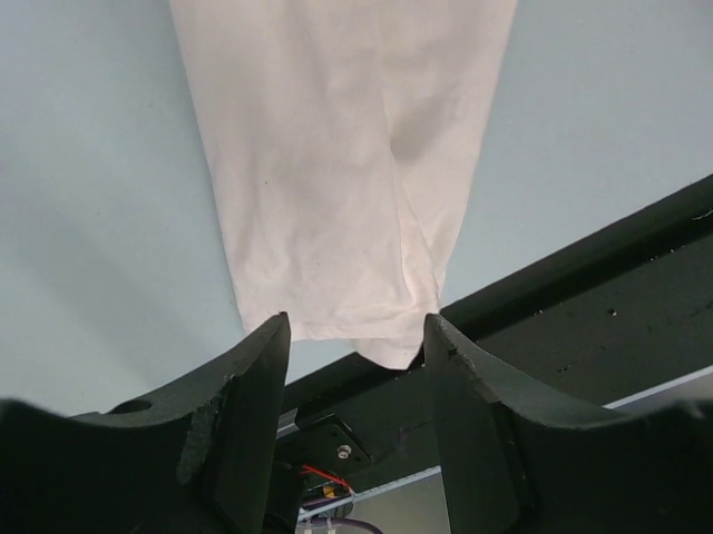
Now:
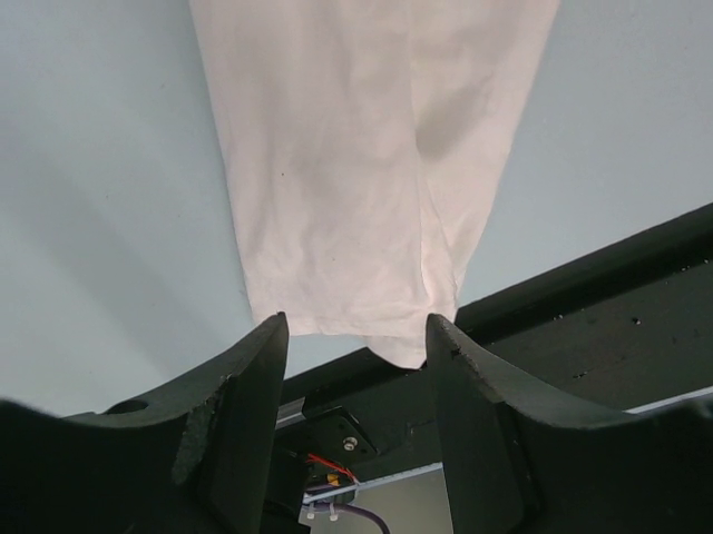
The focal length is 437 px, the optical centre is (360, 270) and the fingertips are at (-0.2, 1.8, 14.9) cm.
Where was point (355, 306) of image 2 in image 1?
[342, 309]
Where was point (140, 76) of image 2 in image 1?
[128, 96]
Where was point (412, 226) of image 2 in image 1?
[392, 228]
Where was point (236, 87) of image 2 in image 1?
[220, 102]
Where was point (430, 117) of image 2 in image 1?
[402, 124]
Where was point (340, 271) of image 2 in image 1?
[325, 275]
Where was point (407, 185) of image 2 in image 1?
[384, 188]
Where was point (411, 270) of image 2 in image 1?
[393, 271]
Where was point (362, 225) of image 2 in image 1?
[344, 228]
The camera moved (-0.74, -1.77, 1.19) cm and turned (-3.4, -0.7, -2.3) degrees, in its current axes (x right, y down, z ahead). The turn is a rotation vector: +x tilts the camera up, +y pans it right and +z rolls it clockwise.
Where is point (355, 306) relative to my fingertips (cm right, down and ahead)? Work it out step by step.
Match in image 1: (342, 309)
Lens distortion: small
With the camera's turn undone = (342, 309) rotated by (3.4, 0.7, 2.3) degrees = (346, 282)
Disparity in y = 282 - 306 = -24 px
Pixels from centre = 282 - 270 = 12 px
Depth = (focal length * move down - pixels from centre * move ahead) / disparity = (437 * (-1.77) - 12 * 1.19) / (-24) = (-773.49 - 14.28) / (-24) = -787.77 / (-24) = 32.8 cm
Right of the camera = (x - centre x) * depth / focal length = (355 - 360) * 32.8 / 437 = -0.4 cm
Down from the camera = (y - centre y) * depth / focal length = (306 - 270) * 32.8 / 437 = 2.7 cm
Offset = (right, down, depth) - fingertips = (-0.4, 2.7, 32.8) - (-0.2, 1.8, 14.9) = (-0.2, 0.9, 17.9) cm
Is that point where the fingertips would close? no
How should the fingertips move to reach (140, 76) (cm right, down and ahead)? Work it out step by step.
Match in image 1: (128, 96)
Lens distortion: small
With the camera's turn undone = (128, 96) rotated by (3.4, 0.7, 2.3) degrees = (137, 57)
Disparity in y = 57 - 76 = -19 px
Pixels from centre = 57 - 270 = -213 px
Depth = (focal length * move down - pixels from centre * move ahead) / disparity = (437 * (-1.77) - (-213) * 1.19) / (-19) = (-773.49 - (-253.47)) / (-19) = -520.02 / (-19) = 27.4 cm
Right of the camera: about -13.9 cm
Down from the camera: about -12.4 cm
Offset = (right, down, depth) - fingertips = (-13.9, -12.4, 27.4) - (-0.2, 1.8, 14.9) = (-13.7, -14.2, 12.5) cm
Is that point where the fingertips would close? no
